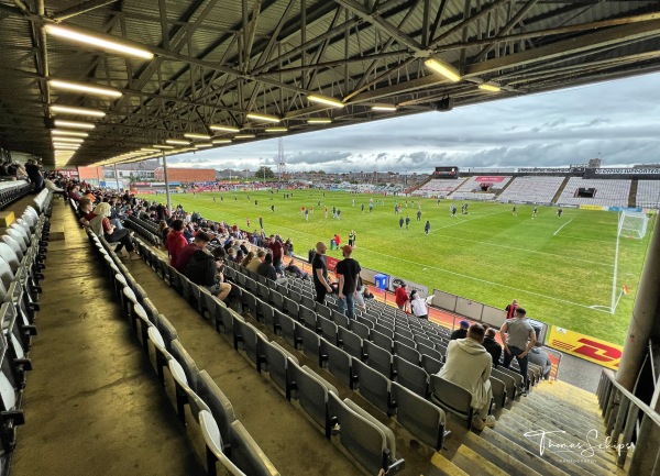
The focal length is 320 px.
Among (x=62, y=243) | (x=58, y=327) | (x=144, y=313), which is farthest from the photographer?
(x=62, y=243)

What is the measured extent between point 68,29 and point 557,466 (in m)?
8.31

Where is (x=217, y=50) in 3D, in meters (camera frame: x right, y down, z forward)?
(-2.83, -4.72, 8.01)

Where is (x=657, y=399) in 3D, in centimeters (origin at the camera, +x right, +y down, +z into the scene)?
(390, 193, 380)

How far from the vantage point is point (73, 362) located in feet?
10.2

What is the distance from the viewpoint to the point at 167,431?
2324mm

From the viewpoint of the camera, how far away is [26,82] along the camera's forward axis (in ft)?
34.6

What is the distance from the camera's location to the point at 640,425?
3537 mm

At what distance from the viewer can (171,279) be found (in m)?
6.43

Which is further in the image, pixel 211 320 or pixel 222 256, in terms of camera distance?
pixel 222 256

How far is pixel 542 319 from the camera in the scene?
1208 cm

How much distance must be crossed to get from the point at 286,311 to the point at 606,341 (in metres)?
10.9

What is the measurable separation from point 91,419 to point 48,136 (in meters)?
22.5

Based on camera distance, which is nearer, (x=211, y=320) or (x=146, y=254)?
(x=211, y=320)

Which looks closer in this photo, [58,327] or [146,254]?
[58,327]

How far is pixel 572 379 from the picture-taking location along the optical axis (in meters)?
8.32

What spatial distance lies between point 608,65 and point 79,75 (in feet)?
45.6

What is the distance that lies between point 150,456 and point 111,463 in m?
0.22

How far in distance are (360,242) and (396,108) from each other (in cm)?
1468

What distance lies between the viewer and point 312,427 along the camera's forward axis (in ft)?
9.56

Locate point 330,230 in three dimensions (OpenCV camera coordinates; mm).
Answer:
(49, -686, 28453)

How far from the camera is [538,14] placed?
6297mm

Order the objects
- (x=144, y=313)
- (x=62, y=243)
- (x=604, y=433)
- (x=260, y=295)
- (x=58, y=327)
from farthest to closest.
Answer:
(x=62, y=243)
(x=260, y=295)
(x=604, y=433)
(x=58, y=327)
(x=144, y=313)
